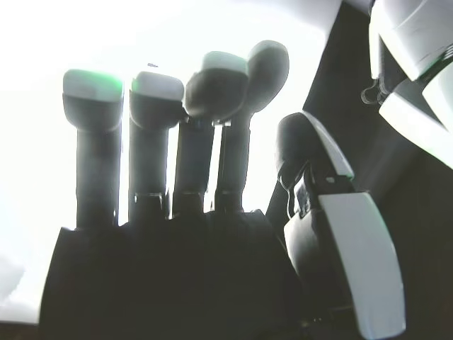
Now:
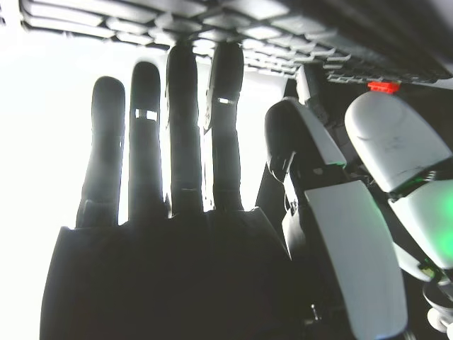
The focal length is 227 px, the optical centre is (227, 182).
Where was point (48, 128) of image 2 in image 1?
[81, 40]
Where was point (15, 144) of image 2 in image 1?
[47, 54]
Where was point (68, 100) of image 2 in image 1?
[102, 13]
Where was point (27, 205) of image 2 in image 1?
[54, 122]
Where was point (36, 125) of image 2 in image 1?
[69, 35]
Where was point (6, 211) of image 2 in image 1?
[33, 126]
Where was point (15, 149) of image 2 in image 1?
[47, 59]
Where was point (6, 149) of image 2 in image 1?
[38, 57]
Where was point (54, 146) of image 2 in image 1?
[85, 61]
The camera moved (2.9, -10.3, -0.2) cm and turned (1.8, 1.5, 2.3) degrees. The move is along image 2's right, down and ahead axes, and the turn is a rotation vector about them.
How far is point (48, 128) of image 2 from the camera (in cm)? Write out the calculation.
Same point in image 1: (81, 40)
Lens distortion: too large to triangulate
Estimated depth: about 29.7 cm
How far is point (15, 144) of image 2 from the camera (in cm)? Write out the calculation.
Same point in image 1: (47, 54)
Lens distortion: too large to triangulate
Estimated depth: about 28.6 cm
